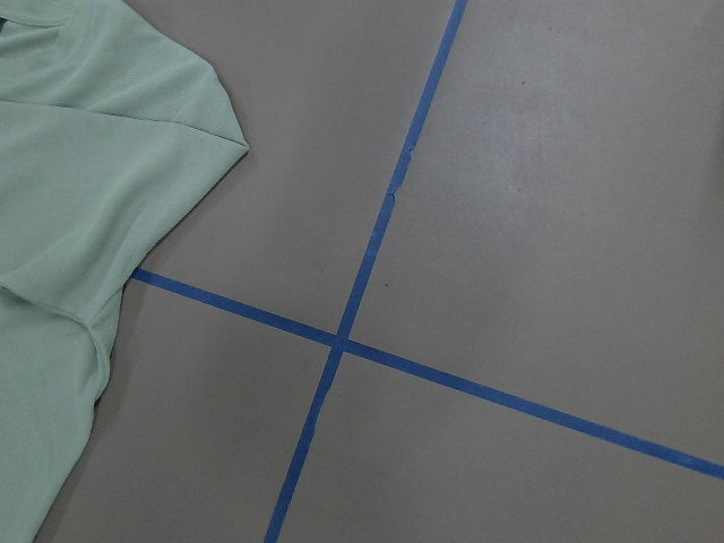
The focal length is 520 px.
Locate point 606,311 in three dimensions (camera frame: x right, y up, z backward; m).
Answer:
(0.195, -0.034, -0.419)

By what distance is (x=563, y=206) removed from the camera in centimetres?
43.6

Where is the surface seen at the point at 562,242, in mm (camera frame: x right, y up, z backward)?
(164, 22, -430)

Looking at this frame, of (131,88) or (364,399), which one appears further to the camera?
(131,88)

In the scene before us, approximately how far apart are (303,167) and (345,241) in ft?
0.245

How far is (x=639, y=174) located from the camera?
0.439 meters

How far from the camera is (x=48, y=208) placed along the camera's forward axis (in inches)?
17.42

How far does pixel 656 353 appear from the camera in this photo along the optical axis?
16.24 inches

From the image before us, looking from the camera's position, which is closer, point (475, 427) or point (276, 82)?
point (475, 427)

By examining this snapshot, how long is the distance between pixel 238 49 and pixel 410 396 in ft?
1.113

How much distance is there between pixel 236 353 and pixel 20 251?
20.2cm

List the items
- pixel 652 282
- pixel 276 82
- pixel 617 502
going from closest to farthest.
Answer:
pixel 617 502
pixel 652 282
pixel 276 82

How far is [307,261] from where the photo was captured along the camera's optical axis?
434 mm

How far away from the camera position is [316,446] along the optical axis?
0.407 meters

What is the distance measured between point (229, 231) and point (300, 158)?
0.087 meters

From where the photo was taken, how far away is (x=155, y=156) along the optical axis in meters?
0.451

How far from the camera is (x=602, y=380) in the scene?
0.410m

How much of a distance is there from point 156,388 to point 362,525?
0.633 feet

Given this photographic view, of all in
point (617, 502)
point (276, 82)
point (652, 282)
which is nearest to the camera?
point (617, 502)

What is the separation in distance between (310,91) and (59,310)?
0.915ft

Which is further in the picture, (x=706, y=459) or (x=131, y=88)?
(x=131, y=88)

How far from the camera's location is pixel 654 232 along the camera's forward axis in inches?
16.91

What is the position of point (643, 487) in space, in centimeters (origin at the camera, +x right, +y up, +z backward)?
(21.2, -16.5, -39.6)
